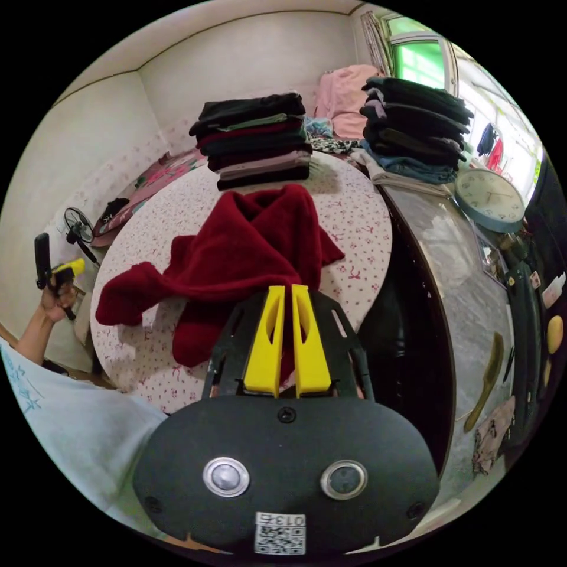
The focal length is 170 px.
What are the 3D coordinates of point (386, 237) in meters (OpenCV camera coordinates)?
(0.262, -0.132, 0.367)

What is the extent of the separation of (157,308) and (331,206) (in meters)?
0.563

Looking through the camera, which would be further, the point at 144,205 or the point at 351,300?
the point at 144,205

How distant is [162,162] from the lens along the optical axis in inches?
71.72

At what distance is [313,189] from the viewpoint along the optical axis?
1.652 feet

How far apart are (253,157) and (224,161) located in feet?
0.348

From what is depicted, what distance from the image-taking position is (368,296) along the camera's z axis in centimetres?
30.4

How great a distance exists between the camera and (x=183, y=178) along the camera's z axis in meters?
0.840

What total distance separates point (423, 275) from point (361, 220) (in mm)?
216

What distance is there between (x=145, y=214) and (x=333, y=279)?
3.429 ft

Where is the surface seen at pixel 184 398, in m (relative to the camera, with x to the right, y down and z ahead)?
(-0.196, 0.215, 0.249)

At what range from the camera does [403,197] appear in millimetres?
396

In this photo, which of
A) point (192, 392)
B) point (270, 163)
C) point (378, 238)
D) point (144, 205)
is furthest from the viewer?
point (144, 205)

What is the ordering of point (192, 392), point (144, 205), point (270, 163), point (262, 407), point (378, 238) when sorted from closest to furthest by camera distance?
point (262, 407) → point (192, 392) → point (378, 238) → point (270, 163) → point (144, 205)

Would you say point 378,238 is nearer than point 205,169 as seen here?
Yes

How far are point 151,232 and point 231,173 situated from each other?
42.2cm

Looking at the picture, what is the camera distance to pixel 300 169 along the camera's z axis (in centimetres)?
51.9

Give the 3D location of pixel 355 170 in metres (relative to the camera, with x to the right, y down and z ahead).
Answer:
(0.297, -0.495, 0.555)

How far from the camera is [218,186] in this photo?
1.909 ft

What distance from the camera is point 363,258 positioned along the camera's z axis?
0.346 meters

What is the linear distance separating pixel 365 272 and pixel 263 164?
1.664 feet

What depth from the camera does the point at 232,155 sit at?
454 millimetres

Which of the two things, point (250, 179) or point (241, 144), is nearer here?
point (241, 144)
